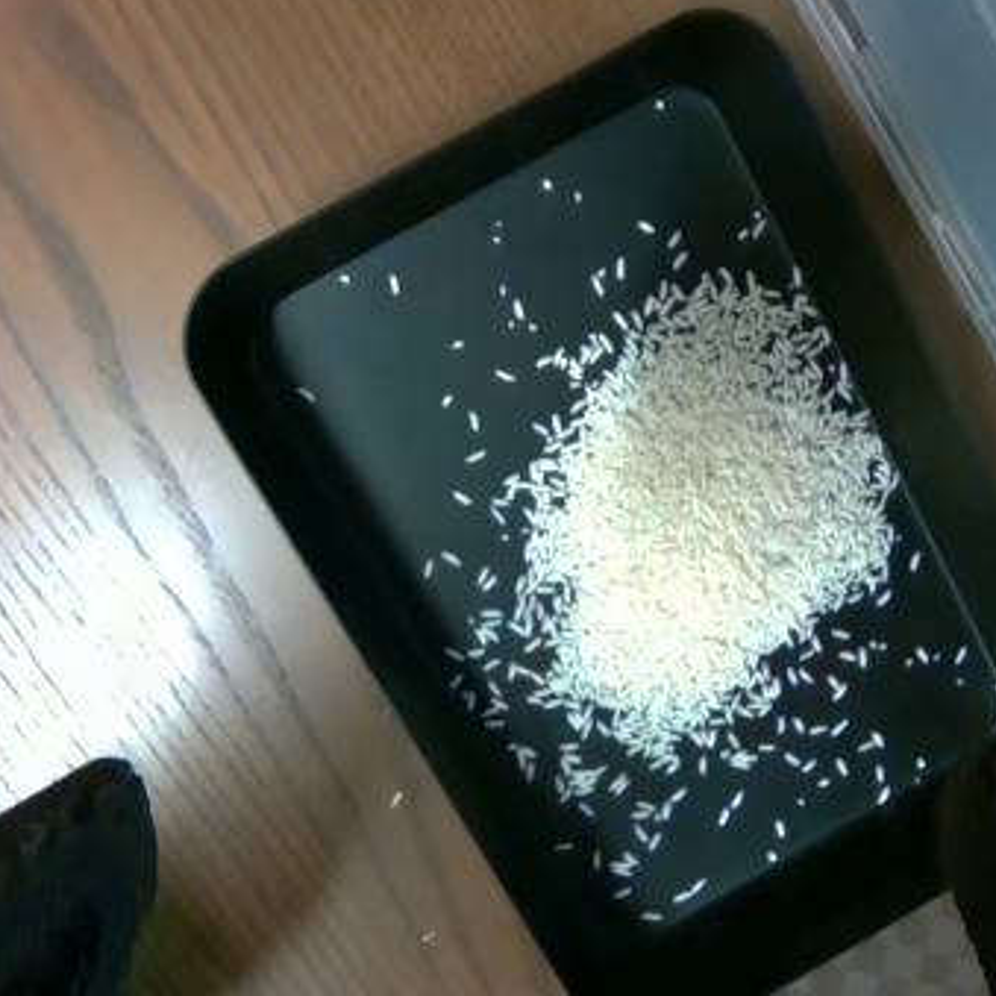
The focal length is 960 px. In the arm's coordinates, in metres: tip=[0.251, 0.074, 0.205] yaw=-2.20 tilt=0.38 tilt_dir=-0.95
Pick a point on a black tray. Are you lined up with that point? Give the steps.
Black tray: pixel (674, 133)
Where the gripper would land: (457, 508)
Error right in the picture ≈ 0.068 m
Error up in the picture ≈ 0.117 m
Picture right, in the arm's axes = (cos(yaw), sin(yaw)) = (cos(-2.20), sin(-2.20)) = (-0.589, -0.808)
Picture up, in the arm's axes = (-sin(yaw), cos(yaw)) = (0.808, -0.589)
Move = error right * picture right + error up * picture up = 0.068 * (-0.589, -0.808) + 0.117 * (0.808, -0.589) = (0.054, -0.124) m
Goal = tip + move = (0.251, 0.074) + (0.054, -0.124) = (0.305, -0.050) m
Length of the move = sqrt(0.054^2 + (-0.124)^2) = 0.135 m
Lined up (within 0.02 m)? 0.135 >= 0.02, so no
